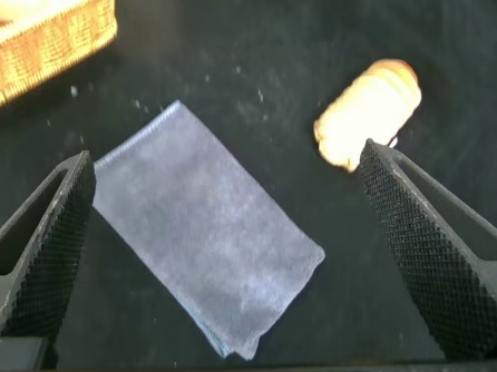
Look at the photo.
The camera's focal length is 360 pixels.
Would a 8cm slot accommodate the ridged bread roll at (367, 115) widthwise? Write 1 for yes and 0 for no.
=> 1
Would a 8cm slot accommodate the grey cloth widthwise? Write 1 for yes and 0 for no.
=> 0
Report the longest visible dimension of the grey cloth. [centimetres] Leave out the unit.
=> 17.9
